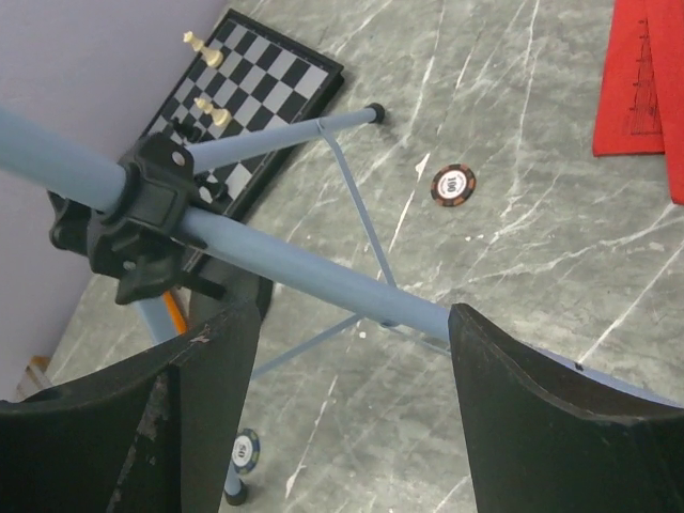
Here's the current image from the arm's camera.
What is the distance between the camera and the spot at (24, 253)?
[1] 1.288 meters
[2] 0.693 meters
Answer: [2] 0.693 meters
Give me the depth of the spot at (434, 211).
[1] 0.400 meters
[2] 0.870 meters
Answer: [1] 0.400 meters
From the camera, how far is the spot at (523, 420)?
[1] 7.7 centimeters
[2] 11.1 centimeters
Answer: [1] 7.7 centimeters
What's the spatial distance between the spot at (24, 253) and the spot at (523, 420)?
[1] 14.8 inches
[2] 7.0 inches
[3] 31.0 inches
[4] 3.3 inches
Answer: [3] 31.0 inches
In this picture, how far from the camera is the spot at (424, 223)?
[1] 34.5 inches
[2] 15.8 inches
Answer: [2] 15.8 inches
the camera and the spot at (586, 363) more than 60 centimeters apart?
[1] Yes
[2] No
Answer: [2] No
